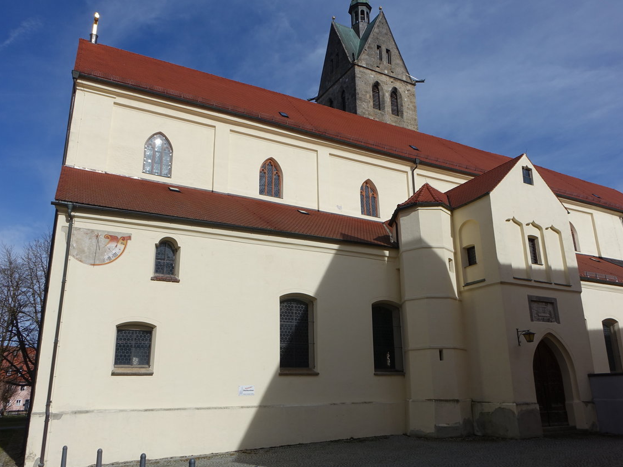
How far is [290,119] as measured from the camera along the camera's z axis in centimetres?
1886

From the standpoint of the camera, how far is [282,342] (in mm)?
13813

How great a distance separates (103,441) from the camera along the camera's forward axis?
1077cm

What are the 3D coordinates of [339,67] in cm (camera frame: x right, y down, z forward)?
(173, -1017, 3163)

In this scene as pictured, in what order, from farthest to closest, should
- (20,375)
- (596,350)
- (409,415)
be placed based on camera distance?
(20,375) > (596,350) > (409,415)

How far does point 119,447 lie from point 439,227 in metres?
10.3

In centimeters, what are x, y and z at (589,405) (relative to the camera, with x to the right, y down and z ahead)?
(798, 493, 1478)

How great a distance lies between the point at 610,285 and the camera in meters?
18.9

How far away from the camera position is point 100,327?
11.5 meters

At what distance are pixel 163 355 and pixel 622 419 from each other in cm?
1241

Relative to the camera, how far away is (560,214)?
1672 centimetres

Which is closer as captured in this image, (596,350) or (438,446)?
(438,446)

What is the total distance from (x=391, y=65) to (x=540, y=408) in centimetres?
2307

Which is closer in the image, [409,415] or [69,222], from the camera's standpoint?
[69,222]

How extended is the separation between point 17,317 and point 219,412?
58.9 feet

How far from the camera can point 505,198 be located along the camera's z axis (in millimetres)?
15484

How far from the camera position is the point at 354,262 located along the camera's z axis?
50.0 ft

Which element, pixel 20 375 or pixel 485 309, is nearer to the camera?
pixel 485 309

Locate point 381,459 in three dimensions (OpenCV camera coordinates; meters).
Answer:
(1.44, 4.68, 10.66)

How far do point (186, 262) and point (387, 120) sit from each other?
20.1m

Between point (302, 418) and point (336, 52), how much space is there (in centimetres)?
2529

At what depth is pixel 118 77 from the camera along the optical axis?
15.6m

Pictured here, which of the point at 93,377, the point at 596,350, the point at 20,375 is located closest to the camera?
the point at 93,377
